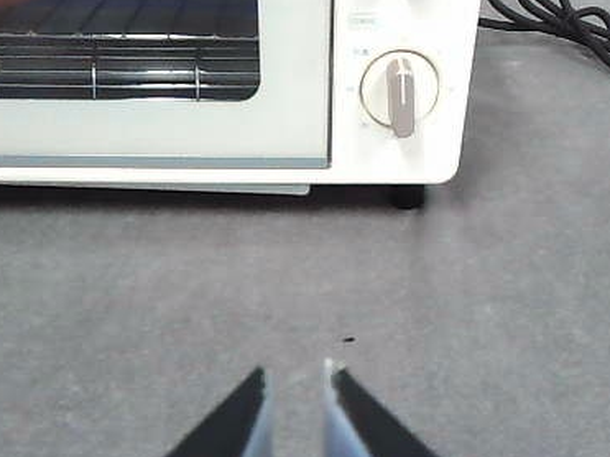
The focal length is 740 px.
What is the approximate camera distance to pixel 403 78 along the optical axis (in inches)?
13.24

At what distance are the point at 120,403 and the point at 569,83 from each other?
0.43m

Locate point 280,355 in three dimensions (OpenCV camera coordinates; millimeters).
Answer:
(-10, 53, 305)

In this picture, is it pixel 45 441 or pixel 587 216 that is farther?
pixel 587 216

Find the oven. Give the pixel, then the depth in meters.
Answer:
(309,46), 0.337 meters

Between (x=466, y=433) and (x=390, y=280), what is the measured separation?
9.6 centimetres

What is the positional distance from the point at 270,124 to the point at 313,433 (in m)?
0.15

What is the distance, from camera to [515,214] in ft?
1.32

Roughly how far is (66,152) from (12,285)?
7.1 cm

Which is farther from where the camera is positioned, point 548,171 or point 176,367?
point 548,171

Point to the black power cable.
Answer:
(589, 22)

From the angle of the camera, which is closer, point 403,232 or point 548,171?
point 403,232

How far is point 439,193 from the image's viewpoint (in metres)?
0.42

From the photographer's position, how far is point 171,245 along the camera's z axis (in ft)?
1.22

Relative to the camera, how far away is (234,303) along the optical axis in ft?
1.10

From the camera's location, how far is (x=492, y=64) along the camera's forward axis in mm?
590

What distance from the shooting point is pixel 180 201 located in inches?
16.07

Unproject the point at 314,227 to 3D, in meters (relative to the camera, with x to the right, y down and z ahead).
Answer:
(0.005, 0.000, 0.387)

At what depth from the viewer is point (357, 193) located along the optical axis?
0.42 metres
